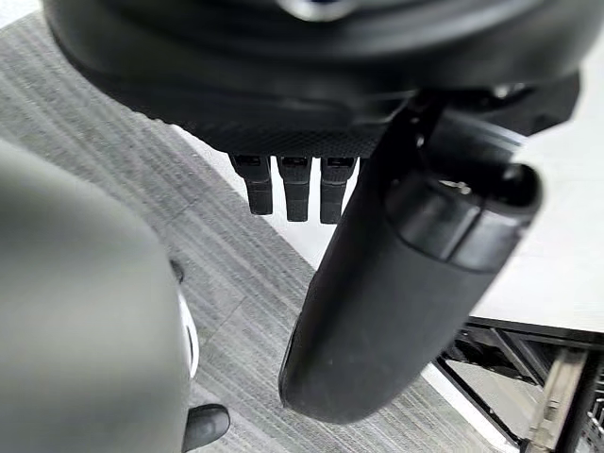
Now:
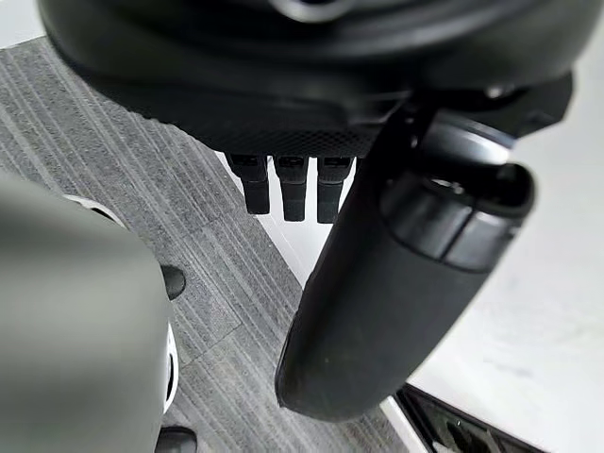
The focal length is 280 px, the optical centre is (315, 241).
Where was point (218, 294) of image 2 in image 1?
[216, 273]
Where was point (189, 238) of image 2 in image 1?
[173, 224]
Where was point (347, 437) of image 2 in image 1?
hidden
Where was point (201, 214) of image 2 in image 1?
[180, 198]
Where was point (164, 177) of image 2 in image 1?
[133, 168]
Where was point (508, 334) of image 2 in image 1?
hidden
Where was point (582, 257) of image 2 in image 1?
hidden
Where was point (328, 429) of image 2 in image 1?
hidden
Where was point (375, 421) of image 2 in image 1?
hidden
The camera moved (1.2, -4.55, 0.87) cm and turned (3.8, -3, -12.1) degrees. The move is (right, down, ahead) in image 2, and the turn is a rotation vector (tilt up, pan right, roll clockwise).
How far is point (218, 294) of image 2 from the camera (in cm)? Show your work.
In image 1: (216, 273)
Lens distortion: small
With the camera's turn undone = (216, 273) rotated by (-3.8, 3, 12.1) degrees = (225, 271)
Shift in y = 271 − 294 = -23 px
Pixels from centre = 271 − 241 = 30 px
Depth = (focal length × move down − pixels from centre × move ahead) / shift = (280 × (-4.55) − 30 × 0.87) / (-23) = (-1274 − 26.1) / (-23) = -1300.1 / (-23) = 56.5 cm
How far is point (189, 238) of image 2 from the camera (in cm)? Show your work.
In image 1: (173, 224)
Lens distortion: small
With the camera's turn undone = (173, 224) rotated by (-3.8, 3, 12.1) degrees = (196, 216)
Shift in y = 216 − 238 = -22 px
Pixels from centre = 216 − 241 = -25 px
Depth = (focal length × move down − pixels from centre × move ahead) / shift = (280 × (-4.55) − (-25) × 0.87) / (-22) = (-1274 − (-21.75)) / (-22) = -1252.25 / (-22) = 56.9 cm
